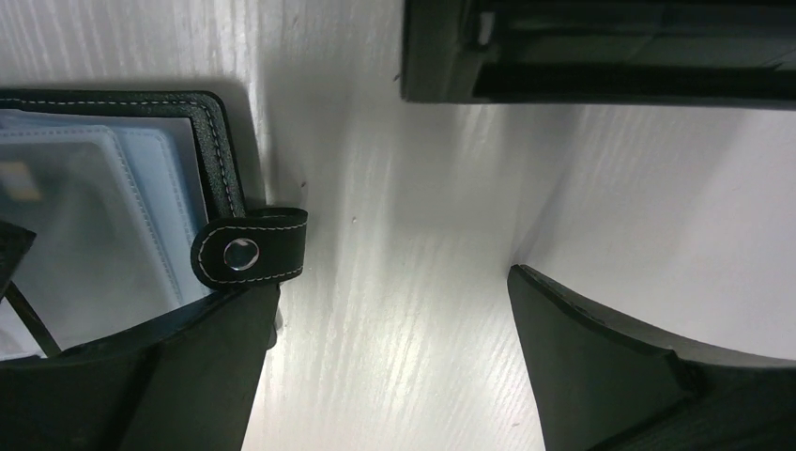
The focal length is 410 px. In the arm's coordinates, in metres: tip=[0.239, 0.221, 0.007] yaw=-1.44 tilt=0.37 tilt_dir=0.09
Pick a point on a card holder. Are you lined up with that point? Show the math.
Card holder: pixel (214, 142)
Spot straight below the gripper: (391, 268)
Error right in the picture ~ -0.051 m
Error up in the picture ~ 0.052 m
Picture right, in the arm's axes = (cos(yaw), sin(yaw)) = (cos(-1.44), sin(-1.44)) = (0.130, -0.991)
Picture up, in the arm's axes = (-sin(yaw), cos(yaw)) = (0.991, 0.130)
Move = error right * picture right + error up * picture up = -0.051 * (0.130, -0.991) + 0.052 * (0.991, 0.130) = (0.045, 0.057) m
Target = tip + move = (0.239, 0.221) + (0.045, 0.057) = (0.284, 0.278) m
Length of the move = sqrt(0.045**2 + 0.057**2) = 0.073 m
Lined up (within 0.02 m)? 0.073 >= 0.02, so no
